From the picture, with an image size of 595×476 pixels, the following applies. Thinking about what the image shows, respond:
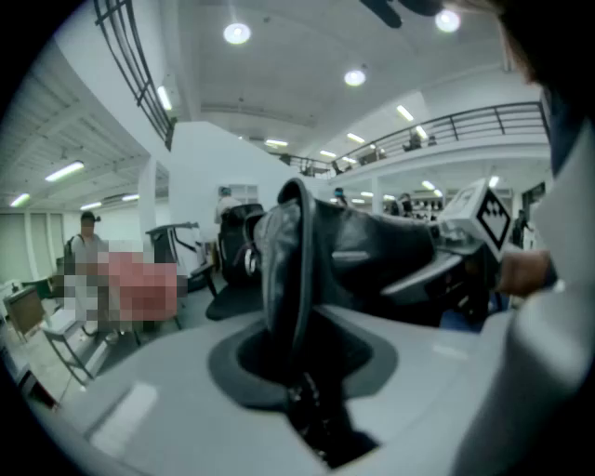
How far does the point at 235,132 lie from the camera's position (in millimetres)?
5526

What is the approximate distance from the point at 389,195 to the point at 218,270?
5.69m

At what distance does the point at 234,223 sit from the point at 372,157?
17.509ft

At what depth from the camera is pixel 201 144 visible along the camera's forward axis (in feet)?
8.11

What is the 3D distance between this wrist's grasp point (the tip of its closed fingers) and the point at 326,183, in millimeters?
6103

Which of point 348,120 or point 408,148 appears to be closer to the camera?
point 408,148

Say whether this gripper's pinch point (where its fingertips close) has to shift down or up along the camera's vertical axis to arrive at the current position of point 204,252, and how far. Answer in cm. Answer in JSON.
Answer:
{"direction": "down", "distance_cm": 22.3}

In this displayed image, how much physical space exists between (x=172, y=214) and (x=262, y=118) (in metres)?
5.58

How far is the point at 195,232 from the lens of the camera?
7.495ft

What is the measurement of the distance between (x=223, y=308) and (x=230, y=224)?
696mm

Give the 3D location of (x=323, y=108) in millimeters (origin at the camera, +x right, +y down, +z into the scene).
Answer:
(1039, -5371, 4529)

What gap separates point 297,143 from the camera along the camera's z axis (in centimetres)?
683.0

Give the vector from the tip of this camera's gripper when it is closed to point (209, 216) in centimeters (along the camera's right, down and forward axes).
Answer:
(-189.2, -51.5, 254.9)

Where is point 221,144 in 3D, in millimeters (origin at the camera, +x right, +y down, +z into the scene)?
(-1813, -2203, 2701)

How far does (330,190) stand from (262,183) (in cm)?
324.9

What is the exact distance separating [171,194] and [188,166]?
27.76 inches

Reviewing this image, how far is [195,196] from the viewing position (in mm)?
2522

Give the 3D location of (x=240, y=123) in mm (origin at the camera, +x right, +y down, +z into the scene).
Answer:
(-2644, -5202, 5028)

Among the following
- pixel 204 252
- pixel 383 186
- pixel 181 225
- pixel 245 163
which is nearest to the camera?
pixel 181 225

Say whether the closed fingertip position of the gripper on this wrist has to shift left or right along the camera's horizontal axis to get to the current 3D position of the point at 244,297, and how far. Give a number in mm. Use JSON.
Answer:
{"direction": "left", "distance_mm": 378}

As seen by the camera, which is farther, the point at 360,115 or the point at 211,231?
the point at 360,115

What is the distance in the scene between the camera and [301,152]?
282.43 inches

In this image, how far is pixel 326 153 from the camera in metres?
6.84

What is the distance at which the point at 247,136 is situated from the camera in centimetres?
591.2

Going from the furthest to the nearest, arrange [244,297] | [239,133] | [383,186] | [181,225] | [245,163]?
[239,133]
[383,186]
[245,163]
[181,225]
[244,297]

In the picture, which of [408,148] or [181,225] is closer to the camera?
[181,225]

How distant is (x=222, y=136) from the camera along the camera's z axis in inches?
105.84
